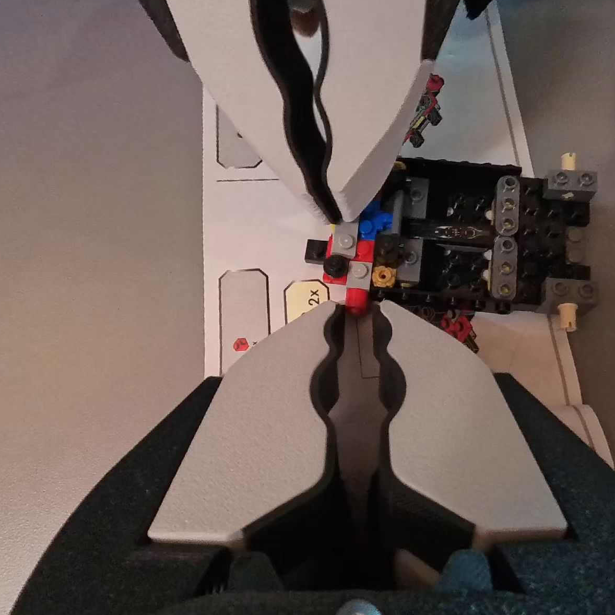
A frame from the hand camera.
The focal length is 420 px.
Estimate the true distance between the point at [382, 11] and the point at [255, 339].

10.0 cm

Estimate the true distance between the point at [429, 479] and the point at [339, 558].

7.5 cm

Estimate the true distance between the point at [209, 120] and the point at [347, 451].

13.9 cm

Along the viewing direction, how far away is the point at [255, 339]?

14.9 cm

